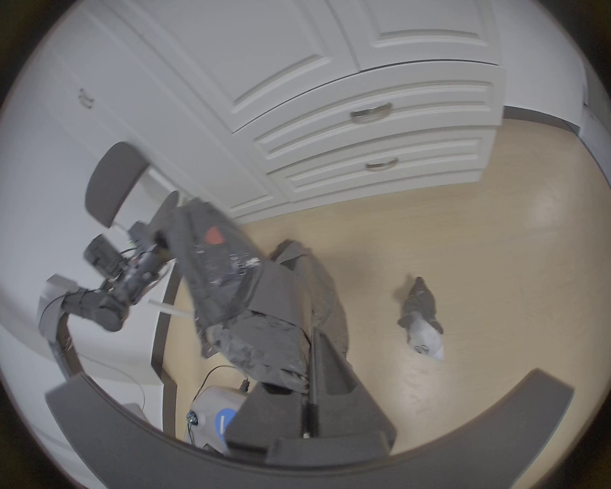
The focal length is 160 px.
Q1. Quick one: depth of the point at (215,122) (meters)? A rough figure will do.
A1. Approximately 0.39 m.

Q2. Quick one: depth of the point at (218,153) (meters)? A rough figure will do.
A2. Approximately 0.49 m.

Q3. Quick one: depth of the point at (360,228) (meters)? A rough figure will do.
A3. Approximately 0.59 m.

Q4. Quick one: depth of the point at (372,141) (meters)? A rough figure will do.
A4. Approximately 0.40 m.

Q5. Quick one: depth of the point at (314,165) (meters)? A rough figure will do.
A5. Approximately 0.52 m.

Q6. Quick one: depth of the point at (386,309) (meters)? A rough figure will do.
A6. Approximately 0.44 m.

